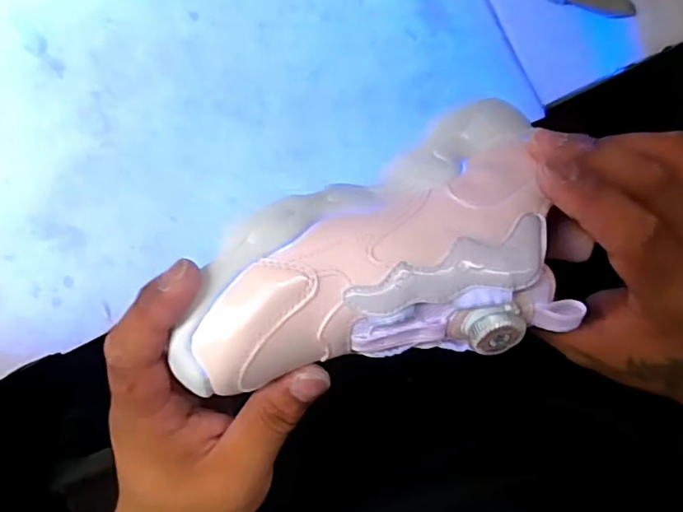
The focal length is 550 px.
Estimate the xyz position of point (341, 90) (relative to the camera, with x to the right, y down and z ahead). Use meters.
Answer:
(0.000, -0.116, 0.382)

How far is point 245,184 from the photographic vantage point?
1.289 feet

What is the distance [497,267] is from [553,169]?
0.045 m

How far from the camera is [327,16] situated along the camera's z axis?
1.242 ft

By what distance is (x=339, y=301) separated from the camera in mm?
217

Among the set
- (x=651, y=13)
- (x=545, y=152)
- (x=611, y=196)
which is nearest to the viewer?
(x=611, y=196)

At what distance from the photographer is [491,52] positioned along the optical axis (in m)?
0.377

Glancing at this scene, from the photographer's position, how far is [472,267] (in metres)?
0.223

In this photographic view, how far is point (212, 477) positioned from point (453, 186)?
0.553ft

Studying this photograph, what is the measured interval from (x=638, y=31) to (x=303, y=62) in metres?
0.223

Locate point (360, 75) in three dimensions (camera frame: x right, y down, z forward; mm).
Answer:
(13, -126, 381)

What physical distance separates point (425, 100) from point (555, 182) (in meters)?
0.179

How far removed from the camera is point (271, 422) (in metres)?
0.243

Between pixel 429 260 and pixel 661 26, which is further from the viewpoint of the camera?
pixel 661 26

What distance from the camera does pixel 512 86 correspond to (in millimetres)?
377

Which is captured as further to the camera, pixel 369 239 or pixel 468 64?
pixel 468 64

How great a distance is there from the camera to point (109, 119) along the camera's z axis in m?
0.405

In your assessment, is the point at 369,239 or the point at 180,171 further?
the point at 180,171

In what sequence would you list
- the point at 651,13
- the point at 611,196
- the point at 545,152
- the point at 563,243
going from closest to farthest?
1. the point at 611,196
2. the point at 545,152
3. the point at 563,243
4. the point at 651,13

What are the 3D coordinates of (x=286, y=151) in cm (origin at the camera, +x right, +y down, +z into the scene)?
(-3.9, -7.4, 38.8)

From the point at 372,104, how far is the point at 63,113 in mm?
229

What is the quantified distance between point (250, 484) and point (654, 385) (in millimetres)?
202

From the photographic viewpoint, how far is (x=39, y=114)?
1.329 ft
